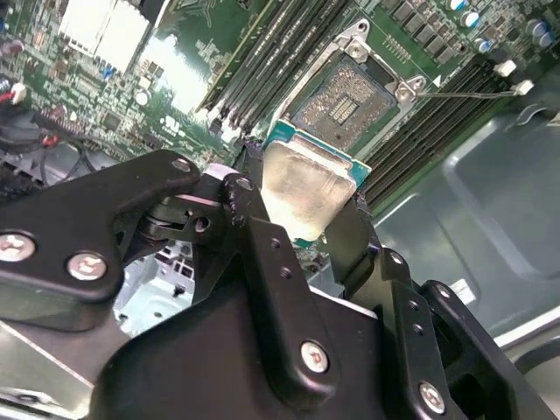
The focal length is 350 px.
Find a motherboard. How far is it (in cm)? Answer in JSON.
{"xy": [193, 78], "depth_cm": 24.0}
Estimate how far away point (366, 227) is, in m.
0.134
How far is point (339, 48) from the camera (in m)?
0.226
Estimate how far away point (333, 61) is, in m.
0.232
